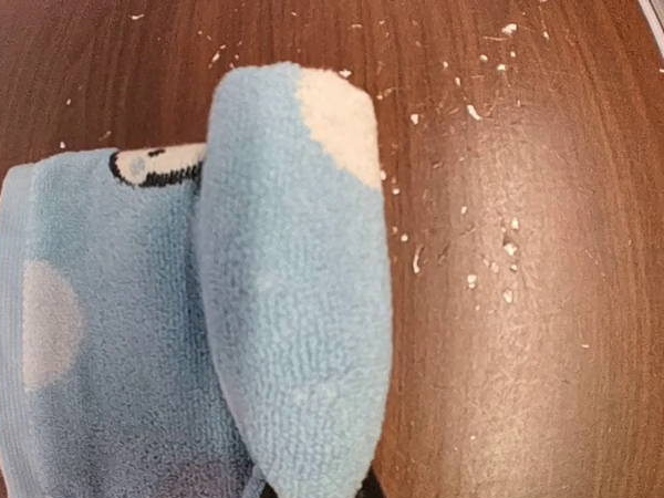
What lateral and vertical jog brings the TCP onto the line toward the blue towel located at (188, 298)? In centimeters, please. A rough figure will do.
left by 4, up by 4
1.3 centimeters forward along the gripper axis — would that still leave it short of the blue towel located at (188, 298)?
yes
